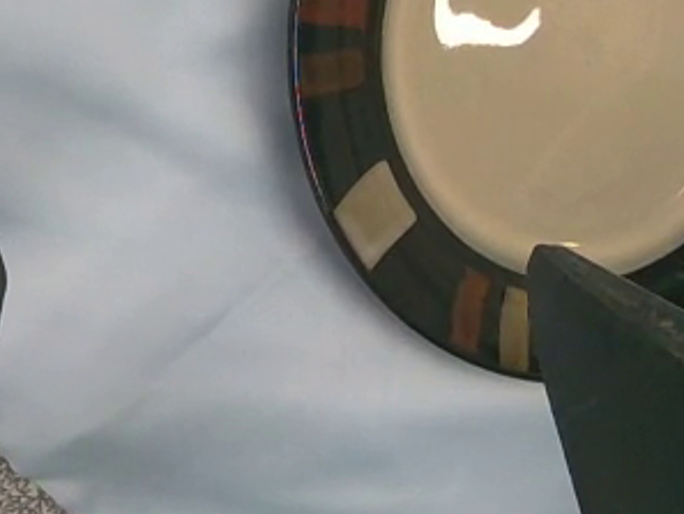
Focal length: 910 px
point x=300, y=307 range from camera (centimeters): 29.4
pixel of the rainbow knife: Rainbow knife not visible.
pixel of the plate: x=588, y=8
